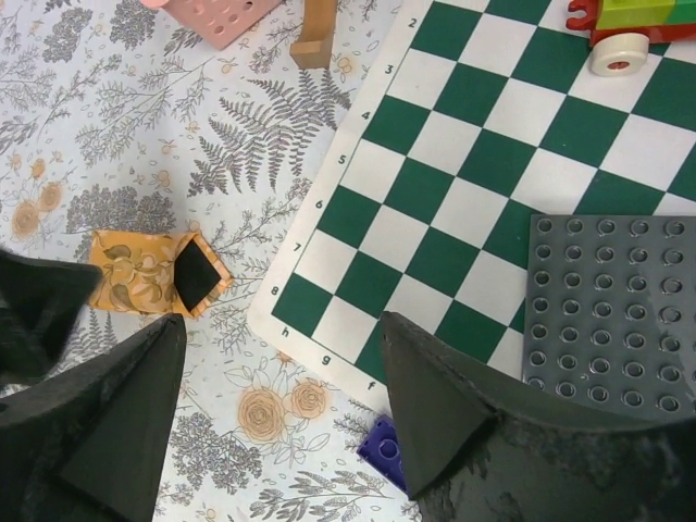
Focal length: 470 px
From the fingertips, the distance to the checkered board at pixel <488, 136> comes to 9.4in.
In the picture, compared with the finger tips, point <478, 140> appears higher.
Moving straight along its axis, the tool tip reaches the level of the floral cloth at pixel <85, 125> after 12.8in.
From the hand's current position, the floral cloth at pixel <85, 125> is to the left.
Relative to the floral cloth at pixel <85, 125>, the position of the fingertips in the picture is lower.
